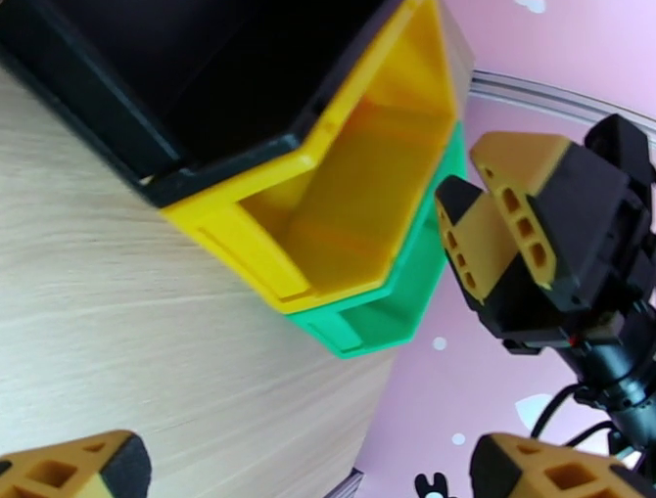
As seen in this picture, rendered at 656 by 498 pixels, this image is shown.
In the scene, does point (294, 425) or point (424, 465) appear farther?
point (424, 465)

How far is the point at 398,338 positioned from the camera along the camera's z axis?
33.8cm

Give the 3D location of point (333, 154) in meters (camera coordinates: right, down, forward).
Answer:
(0.004, -0.068, 0.289)

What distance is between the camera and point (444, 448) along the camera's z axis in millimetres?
634

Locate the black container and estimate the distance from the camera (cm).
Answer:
(206, 50), 17.7 cm

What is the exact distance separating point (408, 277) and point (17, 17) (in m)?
0.339

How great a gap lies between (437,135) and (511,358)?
1.510 feet

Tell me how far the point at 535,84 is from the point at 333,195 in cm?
46.3

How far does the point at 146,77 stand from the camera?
0.157 m

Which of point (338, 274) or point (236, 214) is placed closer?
point (236, 214)

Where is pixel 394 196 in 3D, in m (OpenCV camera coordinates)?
(0.042, -0.033, 0.256)

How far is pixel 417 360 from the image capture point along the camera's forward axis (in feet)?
2.186

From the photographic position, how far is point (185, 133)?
6.17 inches

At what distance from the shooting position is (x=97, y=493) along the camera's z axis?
5.9 centimetres

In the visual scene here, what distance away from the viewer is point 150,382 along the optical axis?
213 millimetres

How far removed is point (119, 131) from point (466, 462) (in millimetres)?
711

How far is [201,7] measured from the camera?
0.164m

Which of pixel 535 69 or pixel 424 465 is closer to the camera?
pixel 535 69
